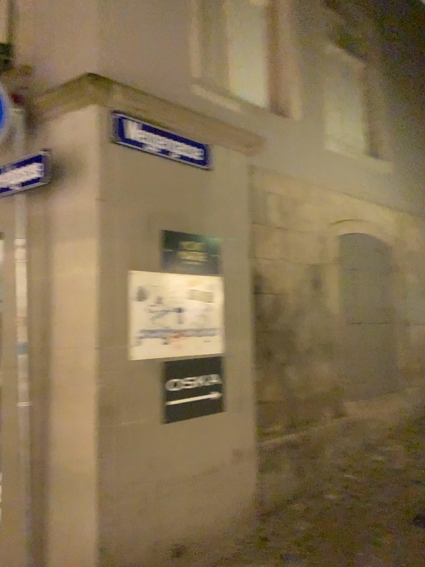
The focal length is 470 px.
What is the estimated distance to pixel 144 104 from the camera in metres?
3.11

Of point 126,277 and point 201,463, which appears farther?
point 201,463

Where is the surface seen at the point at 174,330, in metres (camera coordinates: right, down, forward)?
(-0.25, 0.35, 3.17)

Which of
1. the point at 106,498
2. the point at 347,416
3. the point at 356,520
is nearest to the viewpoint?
the point at 106,498

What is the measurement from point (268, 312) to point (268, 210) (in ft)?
2.85

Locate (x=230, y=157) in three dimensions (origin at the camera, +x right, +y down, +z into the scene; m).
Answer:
(0.14, -0.93, 3.66)

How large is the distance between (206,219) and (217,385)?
120cm

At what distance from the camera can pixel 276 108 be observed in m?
4.64

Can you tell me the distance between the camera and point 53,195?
3203 mm

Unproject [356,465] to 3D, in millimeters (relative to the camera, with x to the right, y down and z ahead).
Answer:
(1329, 1723, 4344)

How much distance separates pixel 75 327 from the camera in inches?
118

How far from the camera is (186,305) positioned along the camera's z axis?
3246 millimetres

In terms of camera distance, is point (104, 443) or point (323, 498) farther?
point (323, 498)

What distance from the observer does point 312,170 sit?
4.55m

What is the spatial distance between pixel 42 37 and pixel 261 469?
3.69 metres

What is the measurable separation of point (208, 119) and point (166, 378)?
6.26 ft

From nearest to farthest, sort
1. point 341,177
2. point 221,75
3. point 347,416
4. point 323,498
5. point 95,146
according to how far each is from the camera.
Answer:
point 95,146 → point 323,498 → point 221,75 → point 347,416 → point 341,177

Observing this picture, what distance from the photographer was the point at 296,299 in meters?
4.20

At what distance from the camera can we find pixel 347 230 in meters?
4.83

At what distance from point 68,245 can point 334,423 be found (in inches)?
115

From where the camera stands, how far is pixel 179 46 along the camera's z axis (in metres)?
3.50

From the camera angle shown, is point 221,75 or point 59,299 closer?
point 59,299

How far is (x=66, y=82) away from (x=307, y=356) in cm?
296
